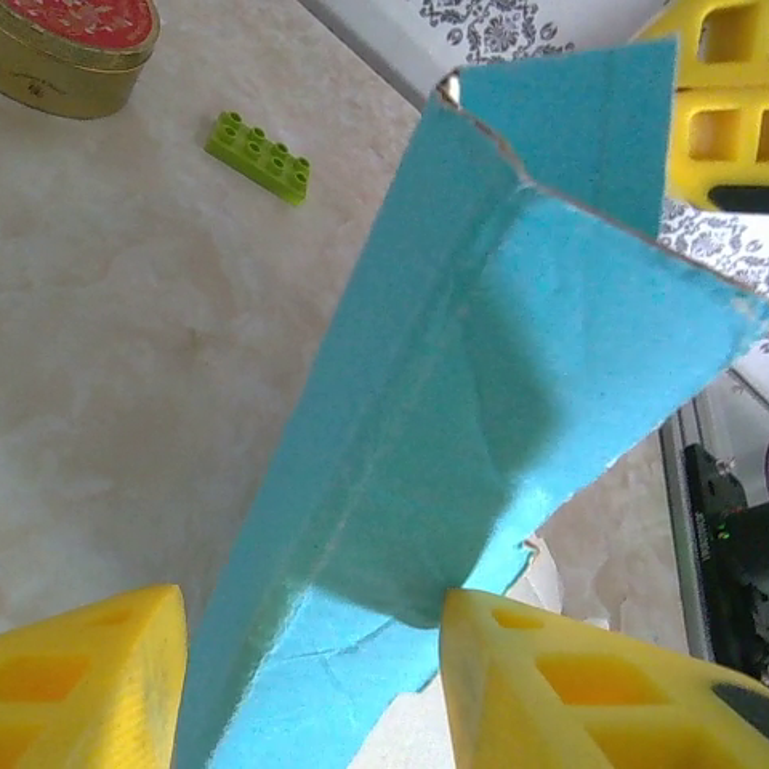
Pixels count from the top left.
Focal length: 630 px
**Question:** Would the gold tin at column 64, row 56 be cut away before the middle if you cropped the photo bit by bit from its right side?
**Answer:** no

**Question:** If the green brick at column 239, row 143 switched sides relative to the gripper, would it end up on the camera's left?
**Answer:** no

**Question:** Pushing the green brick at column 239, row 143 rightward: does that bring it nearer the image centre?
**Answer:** yes

